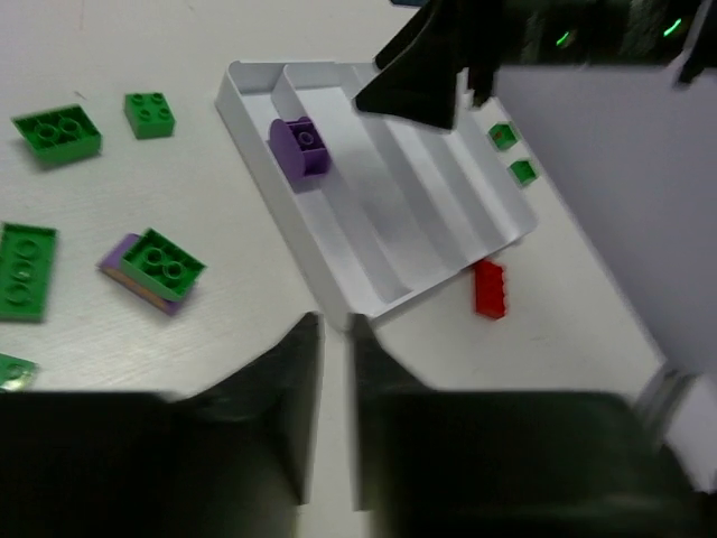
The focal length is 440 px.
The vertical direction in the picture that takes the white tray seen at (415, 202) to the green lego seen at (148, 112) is up.
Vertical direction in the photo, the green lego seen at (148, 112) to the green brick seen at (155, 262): down.
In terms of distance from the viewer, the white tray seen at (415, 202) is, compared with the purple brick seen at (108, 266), farther.
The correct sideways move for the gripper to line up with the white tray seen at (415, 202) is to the right.
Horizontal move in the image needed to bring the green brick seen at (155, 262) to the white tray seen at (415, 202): right.
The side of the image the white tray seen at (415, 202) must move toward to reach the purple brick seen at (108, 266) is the left.
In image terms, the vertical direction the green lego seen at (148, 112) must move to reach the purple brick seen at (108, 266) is down.
